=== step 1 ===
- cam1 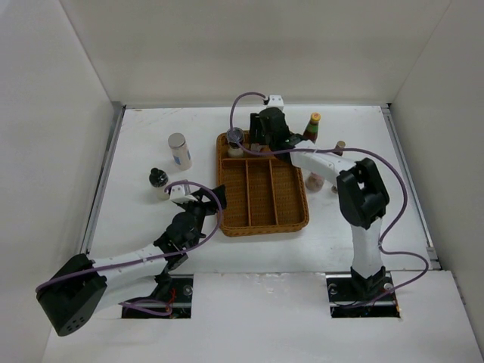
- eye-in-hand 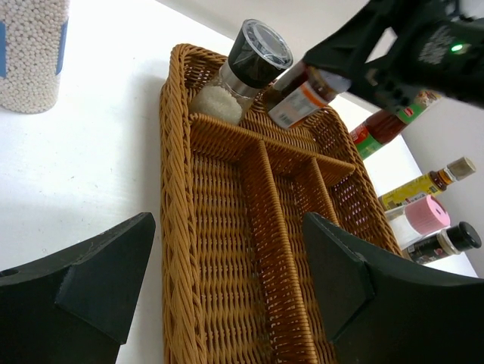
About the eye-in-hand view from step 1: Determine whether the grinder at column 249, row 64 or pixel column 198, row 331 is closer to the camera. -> The nearer one is pixel column 198, row 331.
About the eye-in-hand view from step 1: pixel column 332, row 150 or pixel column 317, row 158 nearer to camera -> It looks like pixel column 317, row 158 is nearer.
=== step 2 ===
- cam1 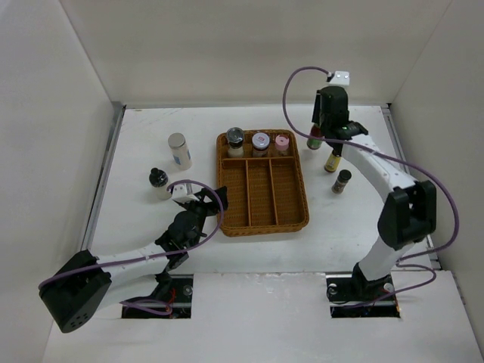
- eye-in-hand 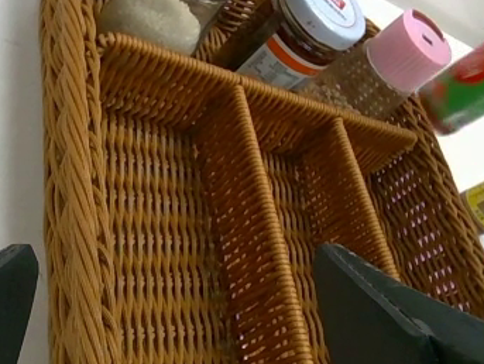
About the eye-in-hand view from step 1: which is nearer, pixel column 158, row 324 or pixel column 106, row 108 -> Closer: pixel column 158, row 324
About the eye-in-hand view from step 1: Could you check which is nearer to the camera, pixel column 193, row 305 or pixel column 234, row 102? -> Pixel column 193, row 305 is closest.
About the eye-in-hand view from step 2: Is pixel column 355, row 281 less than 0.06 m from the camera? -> no
